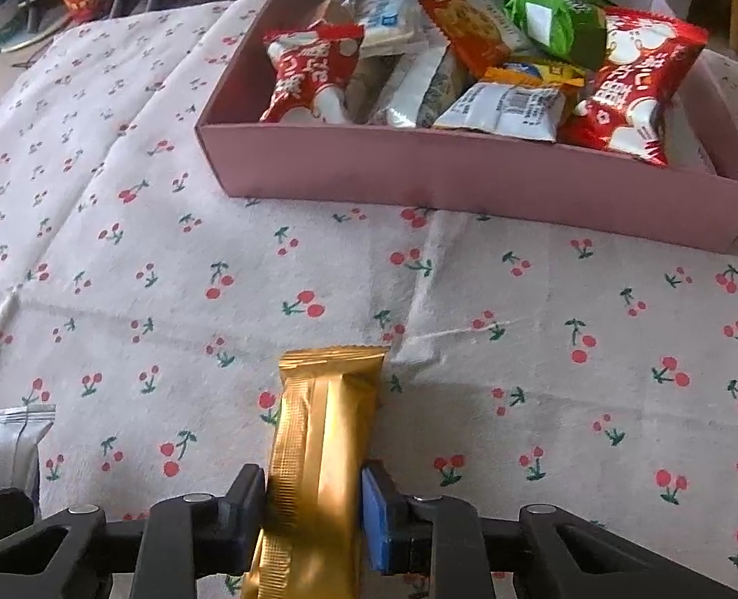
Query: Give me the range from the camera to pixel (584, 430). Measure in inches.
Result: about 6.8 in
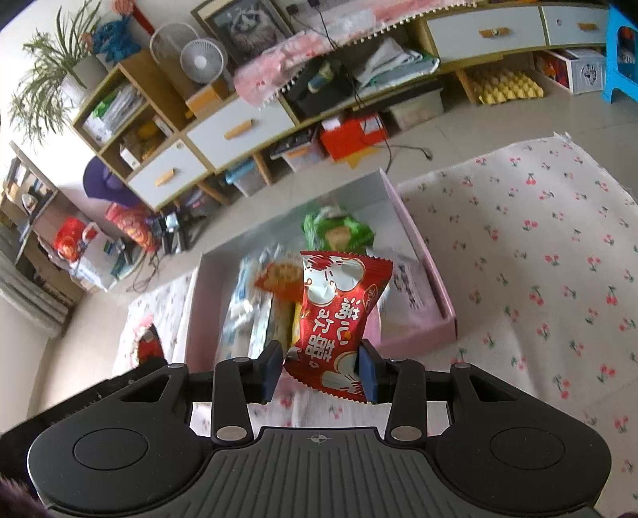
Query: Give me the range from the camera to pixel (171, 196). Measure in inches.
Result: about 45.0 in
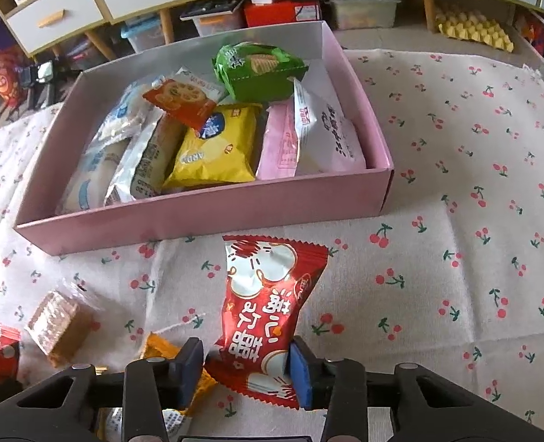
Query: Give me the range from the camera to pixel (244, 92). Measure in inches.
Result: about 8.7 in
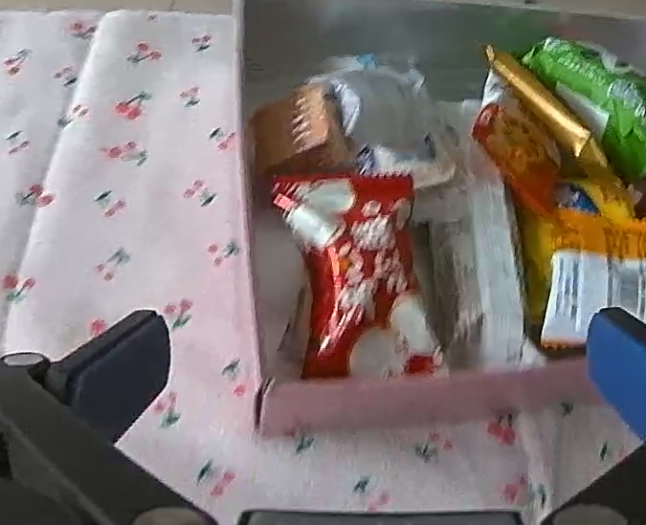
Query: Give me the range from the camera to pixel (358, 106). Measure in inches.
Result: about 10.4 in
